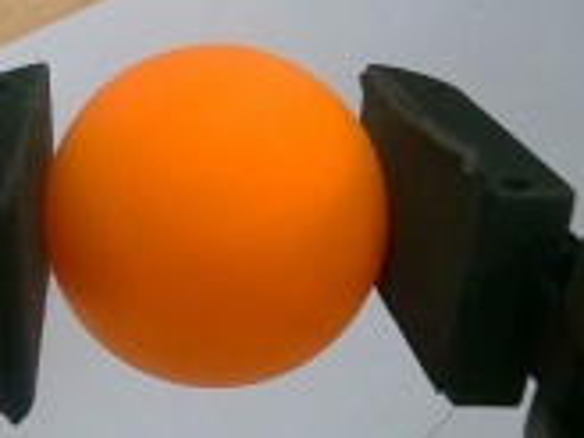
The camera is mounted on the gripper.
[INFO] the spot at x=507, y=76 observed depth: 48 cm
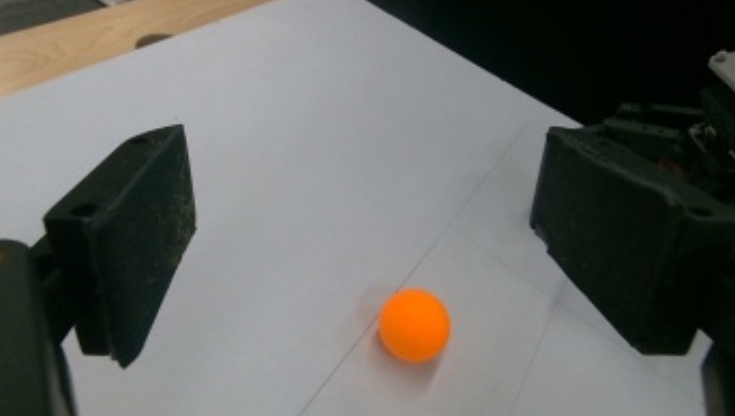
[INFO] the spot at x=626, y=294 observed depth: 8 cm
